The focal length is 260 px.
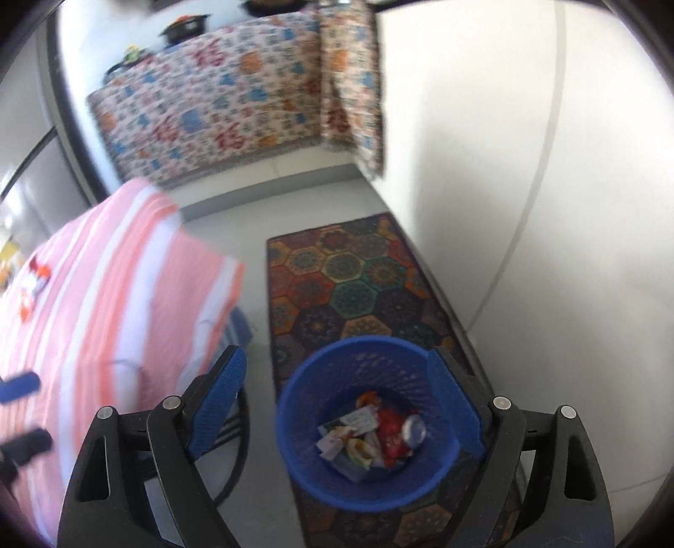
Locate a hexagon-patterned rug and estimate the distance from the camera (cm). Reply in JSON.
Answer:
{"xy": [358, 278], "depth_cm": 77.8}

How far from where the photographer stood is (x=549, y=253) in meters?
0.24

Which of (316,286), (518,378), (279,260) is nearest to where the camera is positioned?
(518,378)

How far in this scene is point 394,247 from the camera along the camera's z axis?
85.0 cm

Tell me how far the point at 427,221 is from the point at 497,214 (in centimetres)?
25.6

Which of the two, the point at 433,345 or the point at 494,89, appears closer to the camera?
the point at 494,89

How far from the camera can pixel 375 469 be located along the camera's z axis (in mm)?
393

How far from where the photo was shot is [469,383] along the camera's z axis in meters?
0.08

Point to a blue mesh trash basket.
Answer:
(371,463)

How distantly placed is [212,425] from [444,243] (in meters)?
0.55

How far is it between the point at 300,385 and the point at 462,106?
19.87 inches

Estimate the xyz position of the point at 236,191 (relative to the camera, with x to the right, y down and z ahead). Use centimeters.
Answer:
(-43.8, -38.4, 104.2)

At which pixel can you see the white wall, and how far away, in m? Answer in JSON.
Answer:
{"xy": [484, 168], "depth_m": 0.323}

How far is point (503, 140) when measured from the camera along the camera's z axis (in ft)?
0.85

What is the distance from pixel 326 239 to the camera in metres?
0.91

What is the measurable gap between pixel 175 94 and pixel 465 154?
95.7cm

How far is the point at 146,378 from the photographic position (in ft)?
0.57

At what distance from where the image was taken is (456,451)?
0.24 m

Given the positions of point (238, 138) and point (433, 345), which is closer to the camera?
point (433, 345)

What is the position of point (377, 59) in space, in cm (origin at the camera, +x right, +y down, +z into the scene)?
(11.1, -57.0, 49.1)
